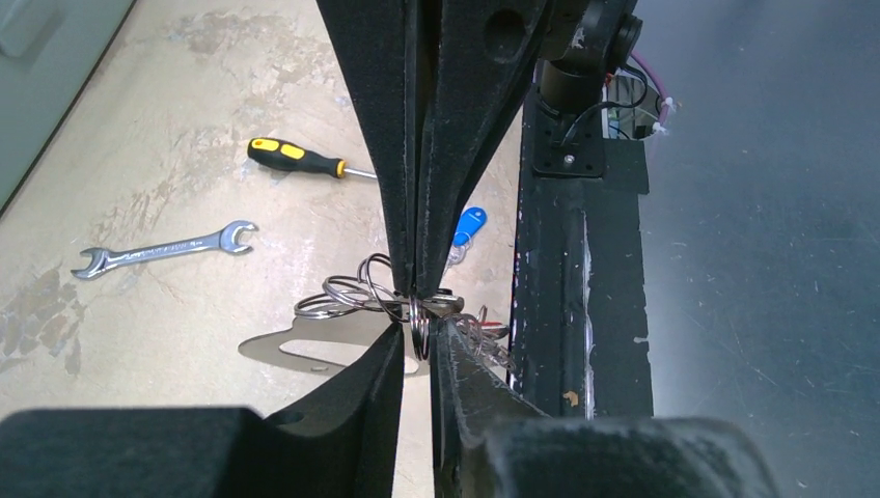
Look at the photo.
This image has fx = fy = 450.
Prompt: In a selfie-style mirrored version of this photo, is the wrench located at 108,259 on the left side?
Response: no

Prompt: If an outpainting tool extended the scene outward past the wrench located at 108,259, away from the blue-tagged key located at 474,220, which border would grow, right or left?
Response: left

